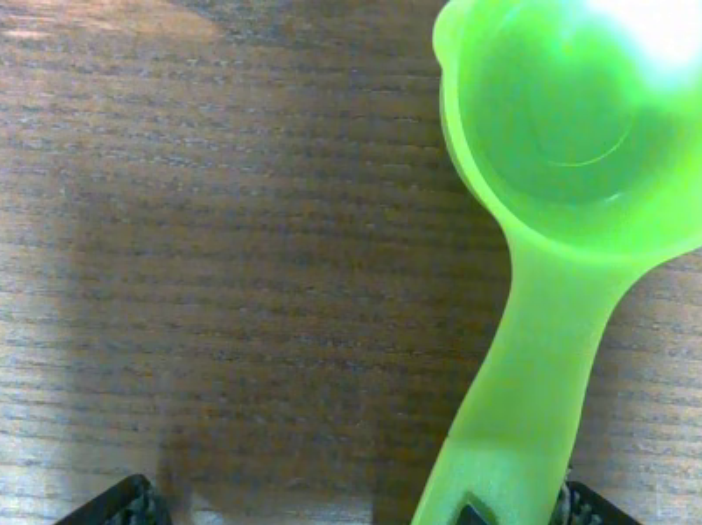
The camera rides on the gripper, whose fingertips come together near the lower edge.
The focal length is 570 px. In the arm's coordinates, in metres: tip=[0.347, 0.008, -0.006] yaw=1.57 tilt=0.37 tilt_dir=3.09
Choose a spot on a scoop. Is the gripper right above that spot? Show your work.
Scoop: pixel (638, 107)
Spot straight below the gripper: (350, 506)
Offset right in the image ≈ 0.044 m
Offset up in the image ≈ 0.067 m
Image right, in the arm's axes = (cos(yaw), sin(yaw)) = (cos(1.57), sin(1.57)) = (0.001, 1.000)
Image up, in the arm's axes = (-sin(yaw), cos(yaw)) = (-1.000, 0.001)
Move = offset right · image right + offset up · image up = 0.044 · (0.001, 1.000) + 0.067 · (-1.000, 0.001) = (-0.067, 0.044) m
Goal = tip + move = (0.347, 0.008) + (-0.067, 0.044) = (0.280, 0.052) m
Distance to move = √((-0.067)² + 0.044²) = 0.080 m
Lined up (within 0.02 m)? 0.080 ≥ 0.02, so no
